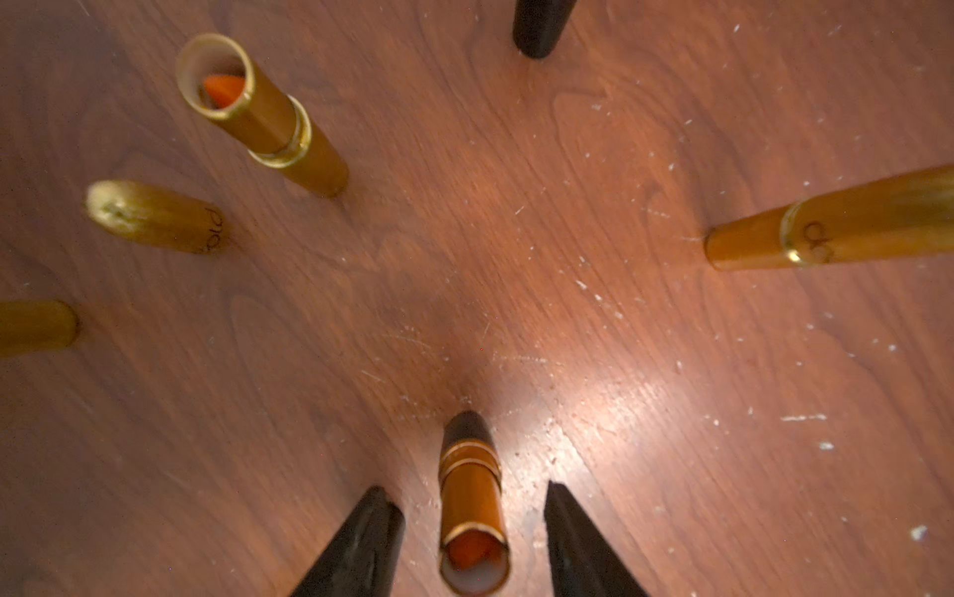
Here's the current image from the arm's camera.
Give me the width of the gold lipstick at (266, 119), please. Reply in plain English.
The gold lipstick at (266, 119) measures 0.6 in across.
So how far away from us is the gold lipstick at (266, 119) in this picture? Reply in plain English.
Measured from the camera, the gold lipstick at (266, 119) is 3.3 in away.
